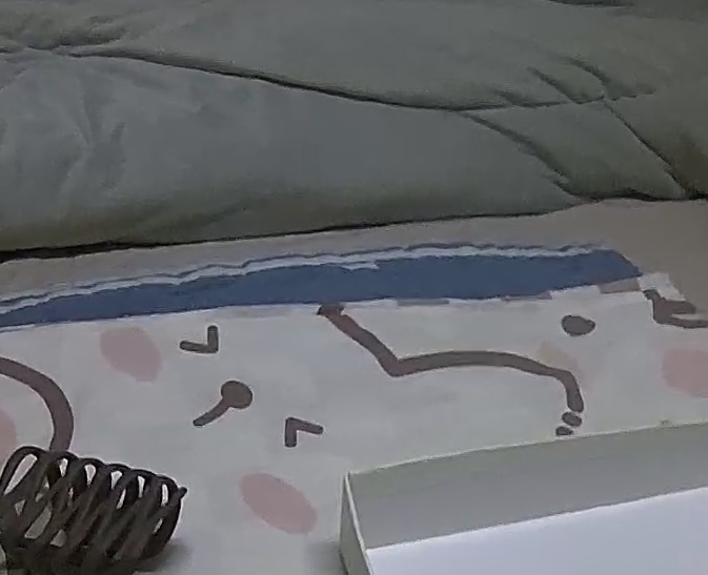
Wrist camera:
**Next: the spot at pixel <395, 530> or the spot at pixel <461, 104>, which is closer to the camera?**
The spot at pixel <395, 530>

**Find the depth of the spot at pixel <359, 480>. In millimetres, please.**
341 mm

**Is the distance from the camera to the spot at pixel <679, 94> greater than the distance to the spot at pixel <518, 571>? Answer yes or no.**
Yes

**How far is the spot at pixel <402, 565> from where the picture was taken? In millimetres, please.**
353 mm

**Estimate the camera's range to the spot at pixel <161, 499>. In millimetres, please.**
333 mm

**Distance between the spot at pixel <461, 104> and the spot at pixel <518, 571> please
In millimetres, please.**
469 mm

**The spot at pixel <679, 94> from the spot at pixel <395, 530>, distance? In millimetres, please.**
624 mm

